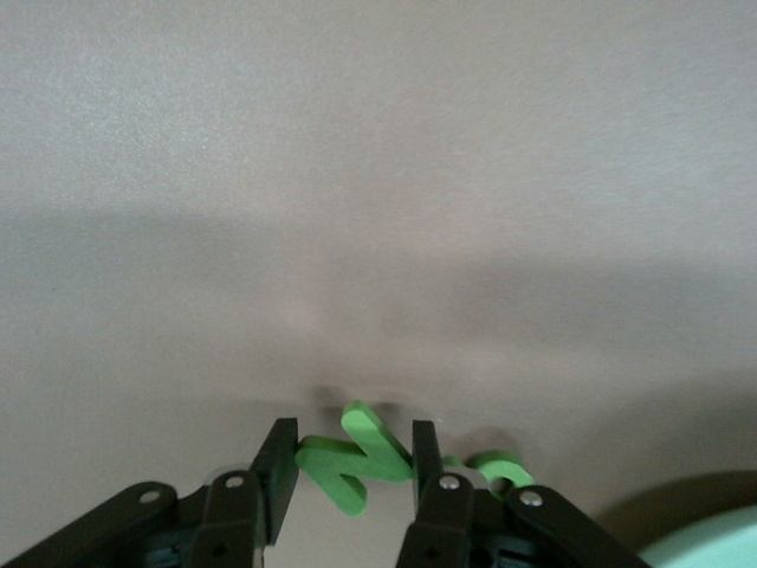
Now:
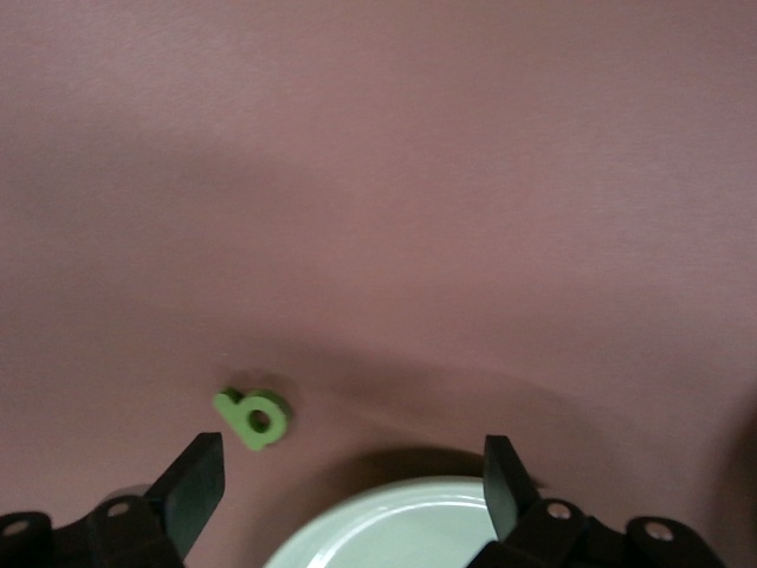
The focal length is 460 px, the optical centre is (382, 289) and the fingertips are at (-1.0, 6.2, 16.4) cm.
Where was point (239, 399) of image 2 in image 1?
[474, 467]
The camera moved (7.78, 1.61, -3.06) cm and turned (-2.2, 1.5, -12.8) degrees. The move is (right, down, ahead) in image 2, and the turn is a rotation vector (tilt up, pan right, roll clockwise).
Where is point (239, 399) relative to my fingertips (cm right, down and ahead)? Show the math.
Same point in image 1: (474, 467)
Lens distortion: small
Without the rotation = (474, 467) rotated by (2.2, -1.5, 12.8) degrees = (421, 461)
Disparity in x = 421 - 239 = 182 px
Pixels from centre = 421 - 382 = 39 px
Depth = (focal length · move right - pixels from centre · move ahead) / disparity = (460 · 7.78 - 39 · (-3.06)) / 182 = (3578.8 - (-119.34)) / 182 = 3698.14 / 182 = 20.3 cm
Right of the camera = (x - centre x) · depth / focal length = (239 - 382) · 20.3 / 460 = -6.3 cm
Down from the camera = (y - centre y) · depth / focal length = (399 - 289) · 20.3 / 460 = 4.9 cm
Offset = (right, down, depth) - fingertips = (-6.3, 4.9, 20.3) - (-1.0, 6.2, 16.4) = (-5.3, -1.3, 3.9) cm
Would the fingertips close on that exact spot? no
